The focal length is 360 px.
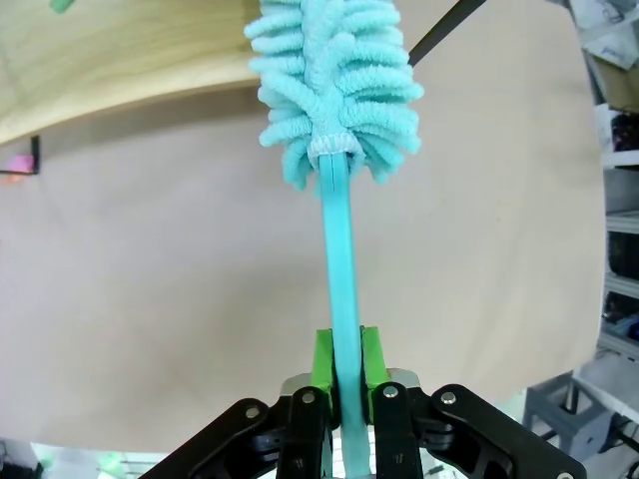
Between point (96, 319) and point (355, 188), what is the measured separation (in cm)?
35.1

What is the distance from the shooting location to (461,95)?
404 mm

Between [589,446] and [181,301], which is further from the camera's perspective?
[589,446]

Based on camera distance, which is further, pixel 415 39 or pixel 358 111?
pixel 415 39

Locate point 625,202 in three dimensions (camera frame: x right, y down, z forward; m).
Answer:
(1.689, -0.246, 1.509)

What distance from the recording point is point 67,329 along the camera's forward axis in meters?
0.373

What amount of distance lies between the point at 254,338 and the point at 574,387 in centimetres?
205.4

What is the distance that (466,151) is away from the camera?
413mm

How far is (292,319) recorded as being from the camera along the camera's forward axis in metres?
0.409

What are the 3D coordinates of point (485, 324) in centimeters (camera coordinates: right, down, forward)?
(21.8, 10.6, 44.6)

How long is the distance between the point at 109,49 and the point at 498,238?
466mm

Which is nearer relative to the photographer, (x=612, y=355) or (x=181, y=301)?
(x=181, y=301)

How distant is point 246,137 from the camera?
0.378 metres

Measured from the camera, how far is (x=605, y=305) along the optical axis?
1450 mm

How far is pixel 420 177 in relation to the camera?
16.11 inches

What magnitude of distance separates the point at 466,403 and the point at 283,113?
112 millimetres

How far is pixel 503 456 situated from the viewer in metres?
0.075
